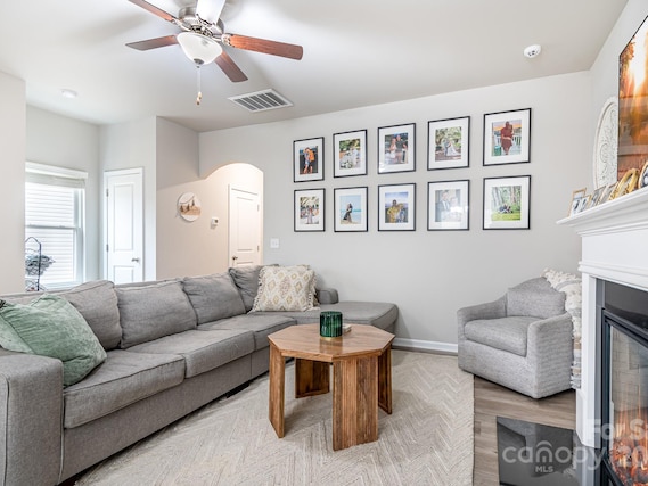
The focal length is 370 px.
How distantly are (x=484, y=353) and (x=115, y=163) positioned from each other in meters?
4.90

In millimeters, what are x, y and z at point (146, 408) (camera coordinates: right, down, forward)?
(-971, 905, 2056)

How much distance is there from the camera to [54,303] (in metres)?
2.04

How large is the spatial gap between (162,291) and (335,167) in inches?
92.1

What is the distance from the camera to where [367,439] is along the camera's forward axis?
202 centimetres

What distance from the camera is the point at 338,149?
14.1 feet

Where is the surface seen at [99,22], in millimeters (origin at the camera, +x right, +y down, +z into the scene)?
(-1559, -1541, 2626)

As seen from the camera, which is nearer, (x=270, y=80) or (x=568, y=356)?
(x=568, y=356)

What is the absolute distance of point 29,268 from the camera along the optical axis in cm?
420

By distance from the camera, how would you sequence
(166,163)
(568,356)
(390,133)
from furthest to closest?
(166,163)
(390,133)
(568,356)

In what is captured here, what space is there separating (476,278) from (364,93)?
220 cm

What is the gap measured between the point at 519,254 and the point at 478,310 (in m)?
0.76

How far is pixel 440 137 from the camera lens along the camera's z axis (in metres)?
3.76

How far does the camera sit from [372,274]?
13.6 ft

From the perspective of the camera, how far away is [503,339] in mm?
2704

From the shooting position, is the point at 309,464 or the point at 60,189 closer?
the point at 309,464

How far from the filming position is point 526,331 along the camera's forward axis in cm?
264

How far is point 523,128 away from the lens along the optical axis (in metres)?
3.40

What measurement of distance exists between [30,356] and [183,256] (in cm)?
343

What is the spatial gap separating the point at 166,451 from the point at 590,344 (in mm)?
2379

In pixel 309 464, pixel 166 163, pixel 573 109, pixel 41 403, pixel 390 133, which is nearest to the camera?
pixel 41 403

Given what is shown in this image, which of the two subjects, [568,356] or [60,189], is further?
[60,189]

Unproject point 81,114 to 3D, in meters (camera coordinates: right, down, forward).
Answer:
(-2.94, -1.56, 4.58)
